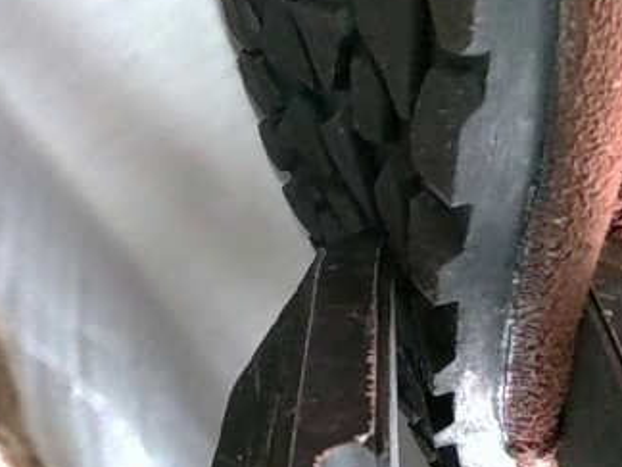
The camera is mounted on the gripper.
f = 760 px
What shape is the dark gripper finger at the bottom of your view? Tapered, narrowing toward its tip
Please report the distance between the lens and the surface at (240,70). 13.0 cm
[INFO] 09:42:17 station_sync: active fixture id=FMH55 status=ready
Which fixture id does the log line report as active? The active fixture id is FMH55.
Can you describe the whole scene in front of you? A close-up shows what looks like a shoe, with chunky black tread, a grey strip with a jagged edge and a fuzzy reddish-brown part. A dark, scuffed gripper finger reaches up from the bottom against the tread. A pale, softly blurred surface fills the left side.
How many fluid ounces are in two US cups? There are 16 US fluid ounces in two US cups.
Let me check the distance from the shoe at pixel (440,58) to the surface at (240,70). 6.6 cm
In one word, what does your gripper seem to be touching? Shoe
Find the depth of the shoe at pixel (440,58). 6.9 cm
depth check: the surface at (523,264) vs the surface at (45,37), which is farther the surface at (45,37)
